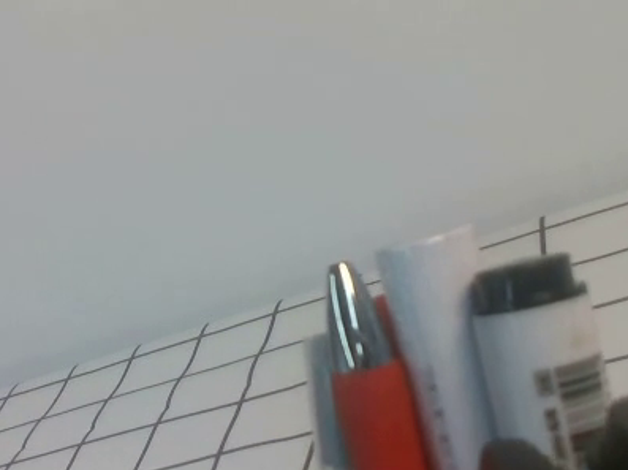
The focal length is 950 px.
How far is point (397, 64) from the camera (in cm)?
48.2
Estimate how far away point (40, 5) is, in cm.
51.8
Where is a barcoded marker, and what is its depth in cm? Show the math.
Pixel: (541, 361)
Edge pixels: (483, 385), (601, 359)
Size in the image = √((601 - 483)² + (385 - 359)²) = 121 px
Actual size ≈ 1.5 cm
Distance = focal length × actual size / size in the image = 950 × 1.5 / 121 = 11.8 cm
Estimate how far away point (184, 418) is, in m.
0.510
